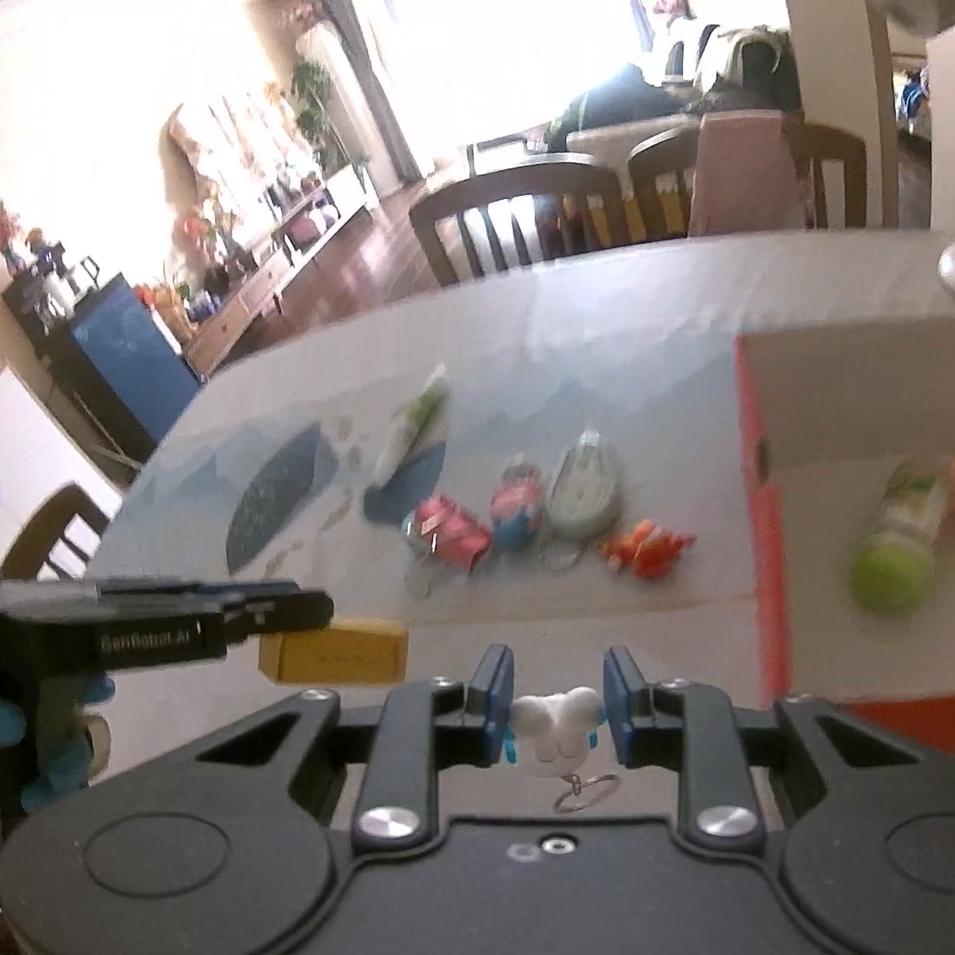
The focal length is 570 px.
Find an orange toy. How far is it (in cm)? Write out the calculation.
Location: (651, 549)
Edges: (636, 576), (655, 521)
Size in pixels = √((655 − 636)² + (576 − 521)²) = 58 px
Physical size ≈ 3.7 cm
Distance from the camera = focal length × physical size ÷ size in pixels = 570 × 3.7 ÷ 58 = 36.4 cm
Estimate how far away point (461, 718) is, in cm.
9.5
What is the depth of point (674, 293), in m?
0.53
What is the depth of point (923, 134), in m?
2.24
